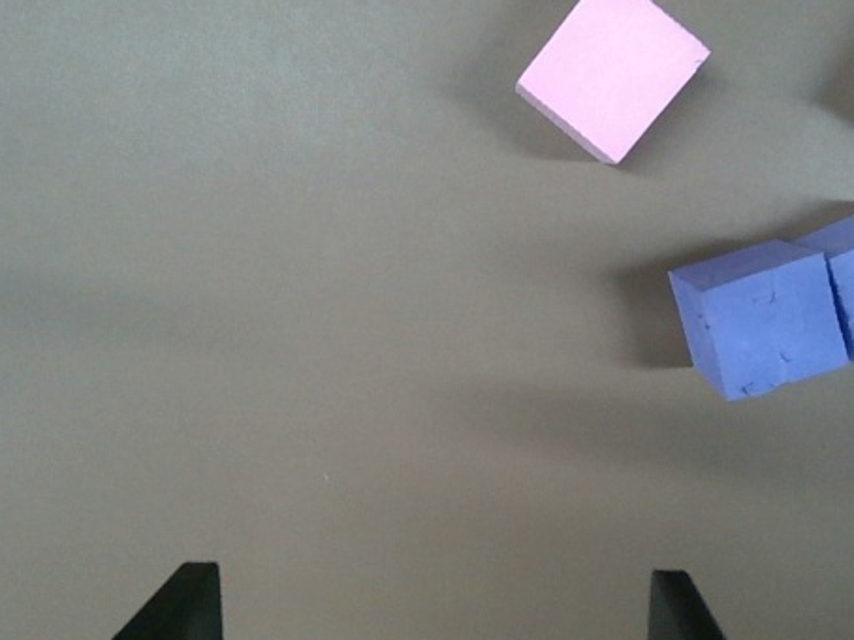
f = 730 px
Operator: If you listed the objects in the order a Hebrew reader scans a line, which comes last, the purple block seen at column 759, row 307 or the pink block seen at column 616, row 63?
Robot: The pink block
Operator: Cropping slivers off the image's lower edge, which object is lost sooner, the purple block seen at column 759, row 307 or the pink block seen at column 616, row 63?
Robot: The purple block
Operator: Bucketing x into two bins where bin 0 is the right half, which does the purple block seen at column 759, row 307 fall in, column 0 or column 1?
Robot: Column 0
